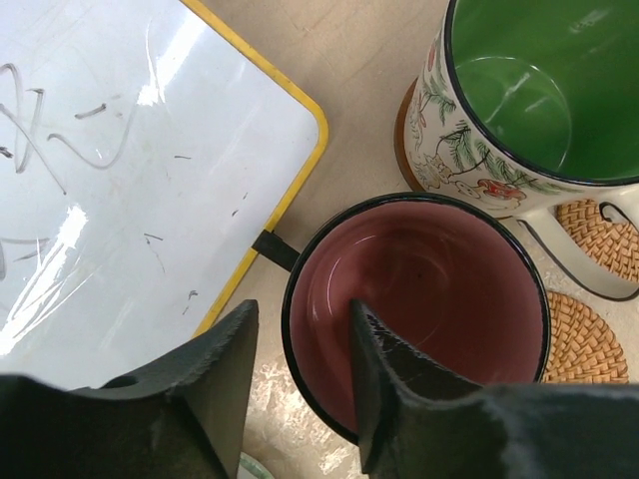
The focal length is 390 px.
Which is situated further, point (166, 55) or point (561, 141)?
point (561, 141)

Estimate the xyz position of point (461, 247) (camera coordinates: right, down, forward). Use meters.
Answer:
(0.048, 0.002, 0.136)

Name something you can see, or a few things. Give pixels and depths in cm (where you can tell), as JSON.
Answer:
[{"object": "red mug", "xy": [430, 289]}, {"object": "green mug", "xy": [540, 90], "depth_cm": 22.9}]

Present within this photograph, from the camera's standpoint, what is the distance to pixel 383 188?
252 mm

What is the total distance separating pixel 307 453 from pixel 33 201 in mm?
211

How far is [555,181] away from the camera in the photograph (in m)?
0.129

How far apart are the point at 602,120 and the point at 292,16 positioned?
0.651 feet

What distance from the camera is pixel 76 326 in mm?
201

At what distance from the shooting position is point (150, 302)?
213mm

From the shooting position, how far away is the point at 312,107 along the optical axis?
0.222 meters

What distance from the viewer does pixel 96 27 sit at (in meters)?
0.173

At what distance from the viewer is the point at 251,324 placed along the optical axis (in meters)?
0.133

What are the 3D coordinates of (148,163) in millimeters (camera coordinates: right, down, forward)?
(-89, -40, 195)

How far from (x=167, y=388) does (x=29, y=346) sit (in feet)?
0.585

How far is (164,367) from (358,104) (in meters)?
0.217

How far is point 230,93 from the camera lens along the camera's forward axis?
0.665 feet

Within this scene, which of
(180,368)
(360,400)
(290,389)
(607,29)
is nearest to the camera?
(180,368)

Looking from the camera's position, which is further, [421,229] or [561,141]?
[561,141]
